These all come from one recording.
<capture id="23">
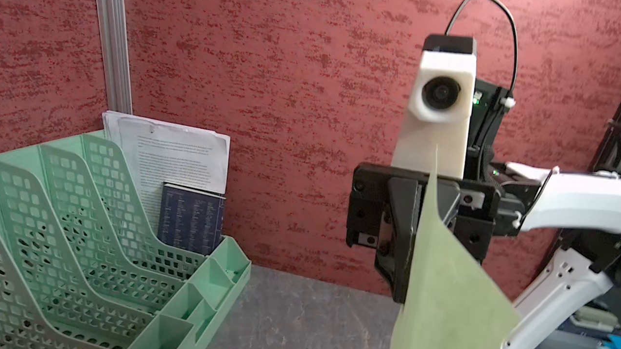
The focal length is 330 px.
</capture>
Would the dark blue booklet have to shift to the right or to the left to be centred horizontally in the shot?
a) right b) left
a

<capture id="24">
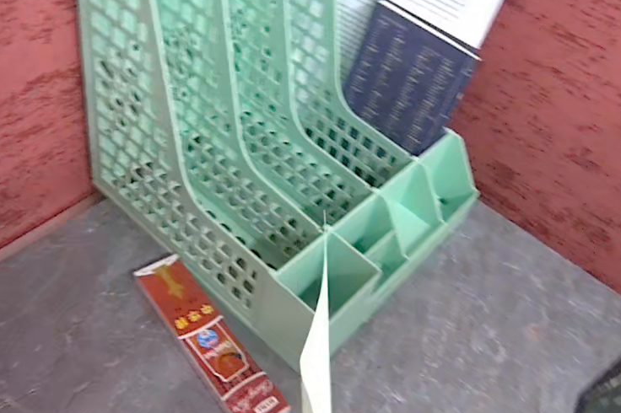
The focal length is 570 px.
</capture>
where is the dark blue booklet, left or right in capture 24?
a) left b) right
b

